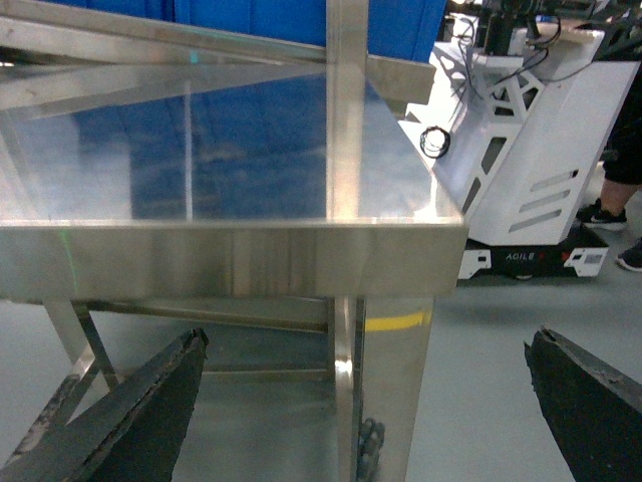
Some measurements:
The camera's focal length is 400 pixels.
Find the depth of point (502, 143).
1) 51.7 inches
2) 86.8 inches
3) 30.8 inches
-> 1
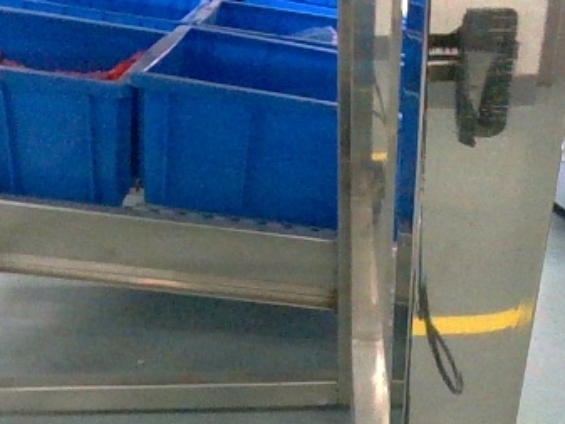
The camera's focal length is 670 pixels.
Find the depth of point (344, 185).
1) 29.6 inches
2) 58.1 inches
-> 1
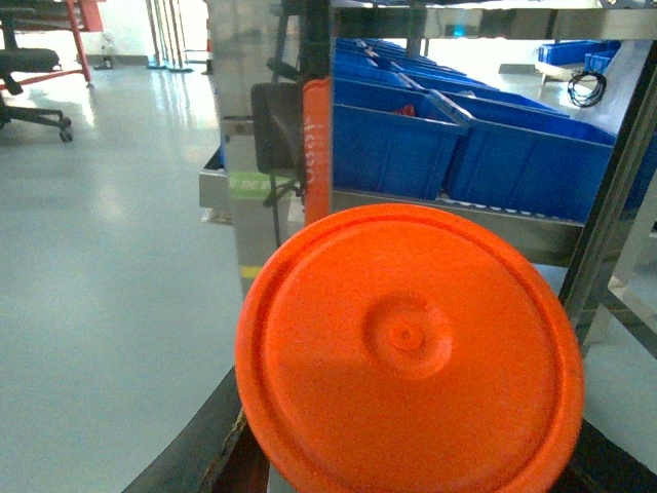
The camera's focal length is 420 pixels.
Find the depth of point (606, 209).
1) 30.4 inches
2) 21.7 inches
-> 1
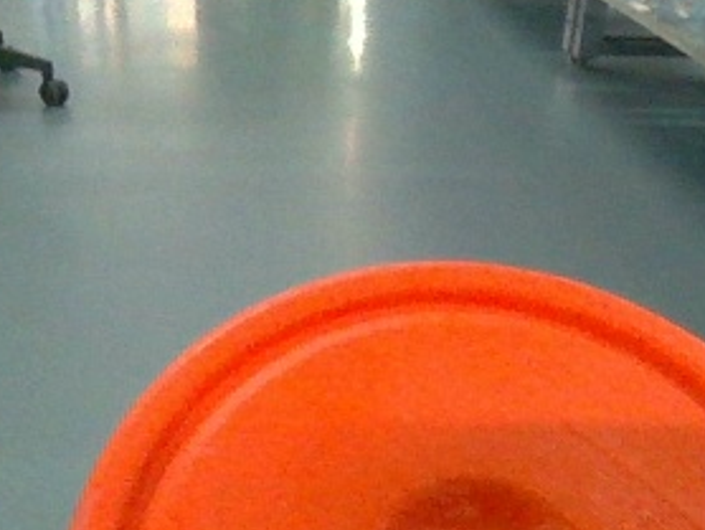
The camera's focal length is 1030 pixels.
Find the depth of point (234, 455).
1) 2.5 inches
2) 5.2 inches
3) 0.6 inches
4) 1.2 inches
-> 1
